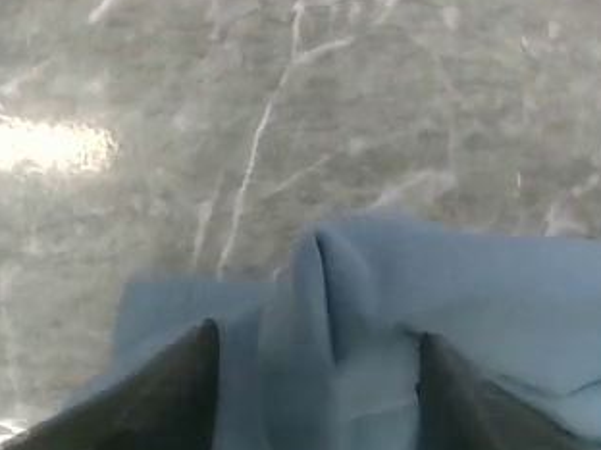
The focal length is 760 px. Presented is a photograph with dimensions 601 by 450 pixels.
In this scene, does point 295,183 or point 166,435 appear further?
point 295,183

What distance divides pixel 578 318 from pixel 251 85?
0.168 m

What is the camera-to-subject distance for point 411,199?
0.339 meters

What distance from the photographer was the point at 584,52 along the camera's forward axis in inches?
14.18

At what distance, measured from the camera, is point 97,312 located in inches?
12.12

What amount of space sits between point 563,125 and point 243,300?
175 mm

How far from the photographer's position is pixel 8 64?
301 mm

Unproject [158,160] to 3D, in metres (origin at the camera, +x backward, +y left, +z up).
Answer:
(-0.314, 0.057, 0.026)

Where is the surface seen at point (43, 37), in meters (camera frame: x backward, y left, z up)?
(-0.304, 0.100, 0.073)

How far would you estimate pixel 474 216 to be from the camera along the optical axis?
13.64 inches

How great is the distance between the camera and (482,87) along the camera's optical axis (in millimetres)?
348

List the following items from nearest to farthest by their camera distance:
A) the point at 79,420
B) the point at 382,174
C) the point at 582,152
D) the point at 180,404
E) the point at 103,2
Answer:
1. the point at 79,420
2. the point at 180,404
3. the point at 103,2
4. the point at 382,174
5. the point at 582,152

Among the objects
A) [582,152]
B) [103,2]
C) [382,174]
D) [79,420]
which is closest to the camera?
[79,420]

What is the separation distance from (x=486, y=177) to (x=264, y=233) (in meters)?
0.107

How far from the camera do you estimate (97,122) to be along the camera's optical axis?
12.13 inches

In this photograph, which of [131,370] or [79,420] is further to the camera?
[131,370]

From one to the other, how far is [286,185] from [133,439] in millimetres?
235

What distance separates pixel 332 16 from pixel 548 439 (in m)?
0.269

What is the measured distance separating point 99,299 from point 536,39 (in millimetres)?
231

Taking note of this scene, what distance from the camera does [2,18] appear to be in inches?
11.82

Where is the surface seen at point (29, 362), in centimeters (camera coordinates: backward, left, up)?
(-30.2, 10.7, -5.5)

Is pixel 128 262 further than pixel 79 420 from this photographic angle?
Yes

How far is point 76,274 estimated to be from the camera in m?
0.306
